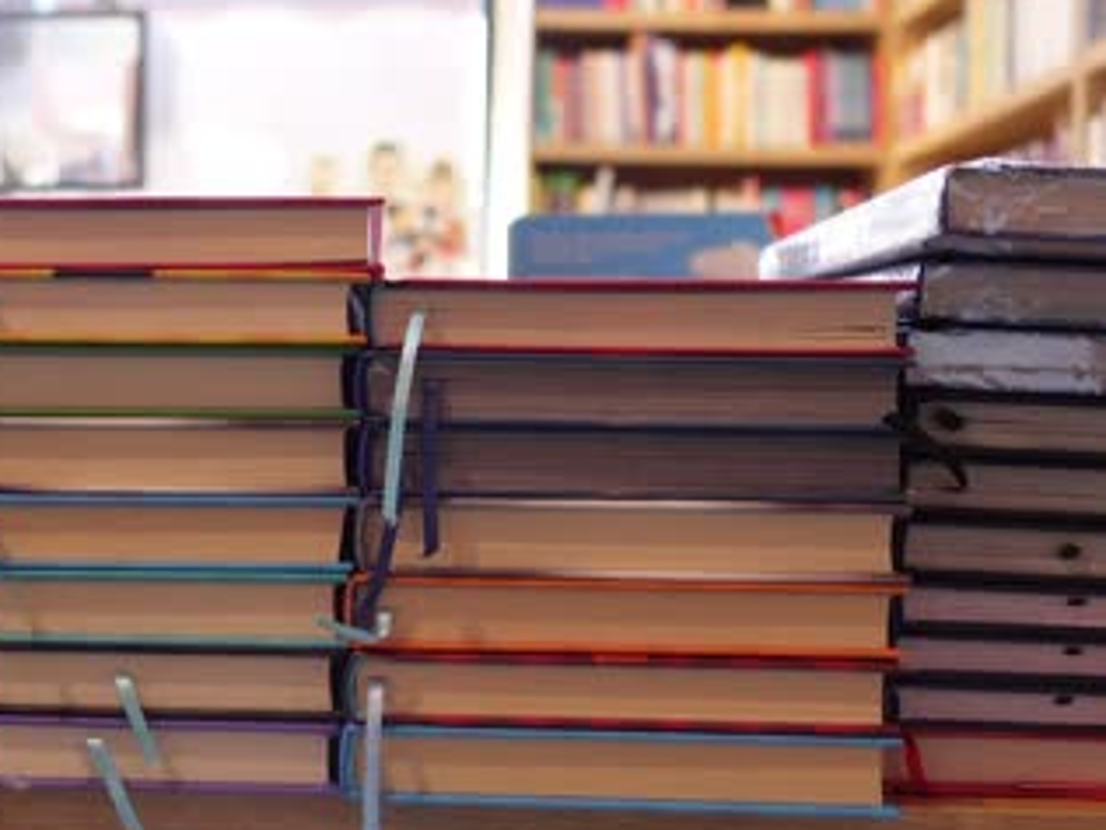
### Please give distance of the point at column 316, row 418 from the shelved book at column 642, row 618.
149 mm

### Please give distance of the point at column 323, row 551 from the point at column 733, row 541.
159 mm

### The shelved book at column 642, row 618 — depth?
888 mm

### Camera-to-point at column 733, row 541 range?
886 mm

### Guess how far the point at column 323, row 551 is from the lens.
890 mm

